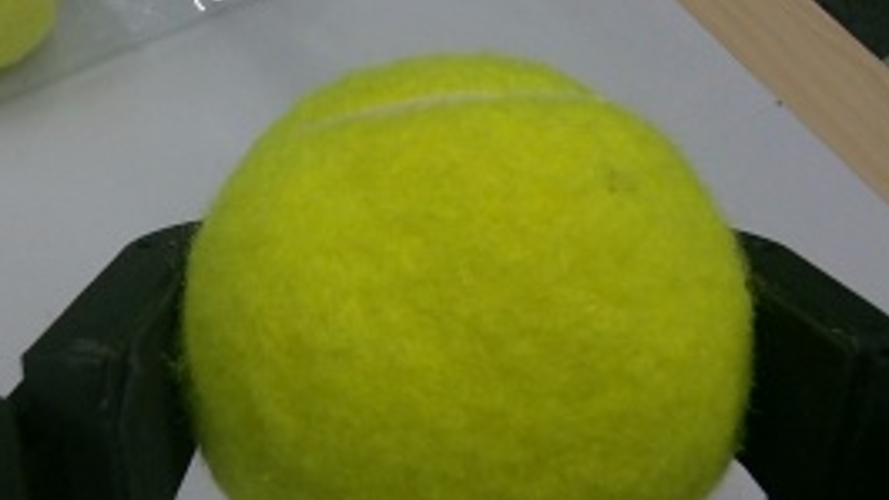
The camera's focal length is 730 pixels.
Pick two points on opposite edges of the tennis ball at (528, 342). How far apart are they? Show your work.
Physical size ≈ 5.9 cm
Edge pixels: (186, 342), (749, 342)
Size in the image = 749 - 186 = 563 px
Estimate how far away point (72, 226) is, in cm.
24.7
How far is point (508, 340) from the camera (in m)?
0.065
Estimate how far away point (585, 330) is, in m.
0.066
